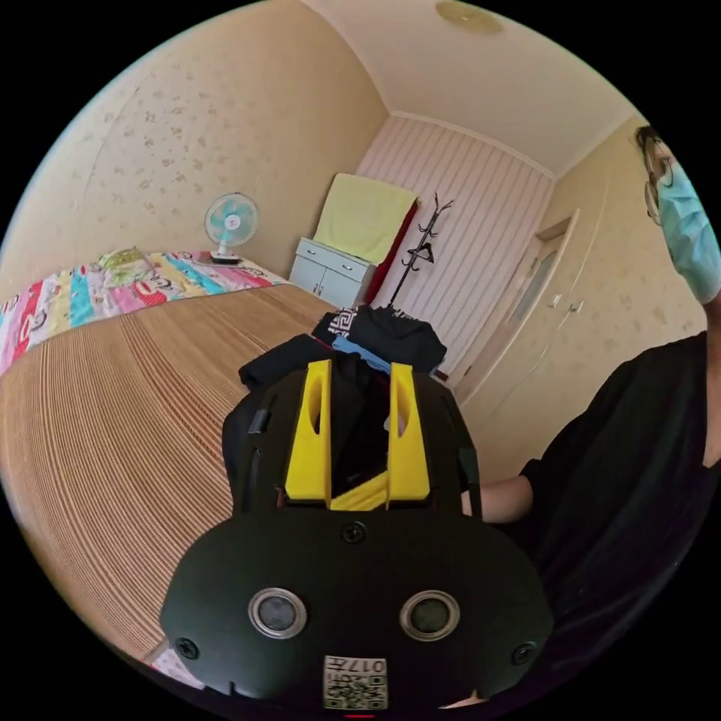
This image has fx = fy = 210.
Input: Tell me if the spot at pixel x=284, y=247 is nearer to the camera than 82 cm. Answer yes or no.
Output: no
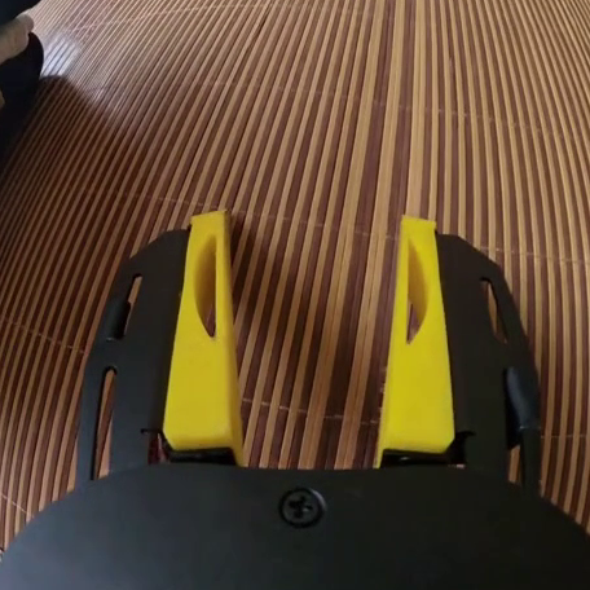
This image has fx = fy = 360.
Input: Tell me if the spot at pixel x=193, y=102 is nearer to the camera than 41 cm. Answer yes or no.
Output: yes
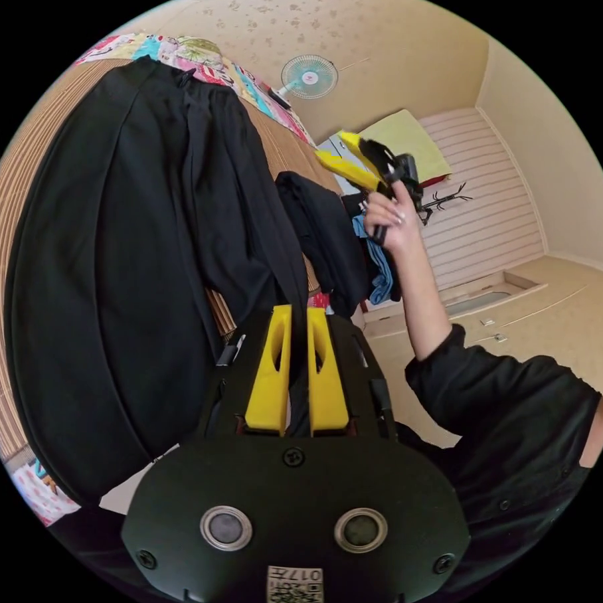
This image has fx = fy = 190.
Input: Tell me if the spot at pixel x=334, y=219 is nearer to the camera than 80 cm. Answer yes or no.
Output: yes
